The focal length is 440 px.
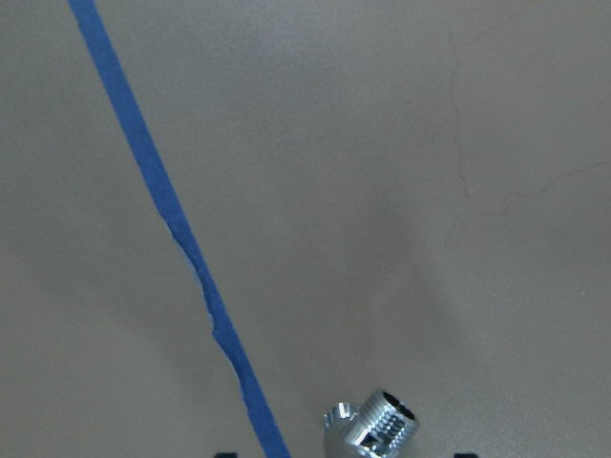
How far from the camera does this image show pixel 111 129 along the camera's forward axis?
0.614 ft

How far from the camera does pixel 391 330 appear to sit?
0.629 feet

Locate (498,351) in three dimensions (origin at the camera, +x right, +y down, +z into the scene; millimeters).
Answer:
(84, 54, 192)

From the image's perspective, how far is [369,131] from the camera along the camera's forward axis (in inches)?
7.37

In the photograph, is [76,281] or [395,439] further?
[76,281]

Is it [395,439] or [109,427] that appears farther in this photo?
[109,427]

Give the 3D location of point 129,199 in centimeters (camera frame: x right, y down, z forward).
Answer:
(-7.6, -1.2, 18.9)

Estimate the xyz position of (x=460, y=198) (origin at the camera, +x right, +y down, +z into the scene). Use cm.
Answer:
(6.7, -1.2, 18.9)

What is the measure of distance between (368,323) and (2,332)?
0.160 m

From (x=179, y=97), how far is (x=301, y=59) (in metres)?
0.054

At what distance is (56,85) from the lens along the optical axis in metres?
0.186

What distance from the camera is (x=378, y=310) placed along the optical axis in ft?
0.628

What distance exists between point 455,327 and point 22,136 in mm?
204

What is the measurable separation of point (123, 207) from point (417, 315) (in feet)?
0.444

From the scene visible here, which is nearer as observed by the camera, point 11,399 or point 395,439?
point 395,439

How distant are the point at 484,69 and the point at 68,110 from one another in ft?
0.582

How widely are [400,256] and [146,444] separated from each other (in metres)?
0.139

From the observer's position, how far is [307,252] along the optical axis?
0.623 ft

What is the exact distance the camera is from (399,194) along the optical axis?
0.619 ft

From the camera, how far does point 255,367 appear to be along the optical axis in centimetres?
19.2

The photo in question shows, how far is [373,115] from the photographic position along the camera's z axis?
18.7 cm
